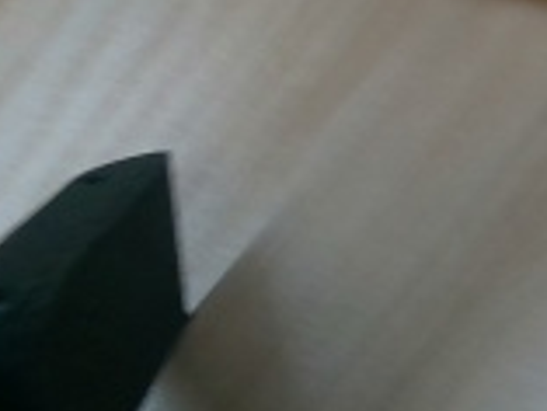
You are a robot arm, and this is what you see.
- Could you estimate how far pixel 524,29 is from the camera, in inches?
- Around 4.9 inches.
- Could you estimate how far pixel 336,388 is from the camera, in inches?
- Around 4.1 inches.
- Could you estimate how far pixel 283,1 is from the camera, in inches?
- Around 5.3 inches.
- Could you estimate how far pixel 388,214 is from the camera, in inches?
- Around 4.5 inches.
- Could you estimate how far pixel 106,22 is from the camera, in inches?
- Around 5.5 inches.
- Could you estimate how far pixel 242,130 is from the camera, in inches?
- Around 4.9 inches.
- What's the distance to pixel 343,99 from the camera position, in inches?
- It's roughly 4.9 inches from the lens.
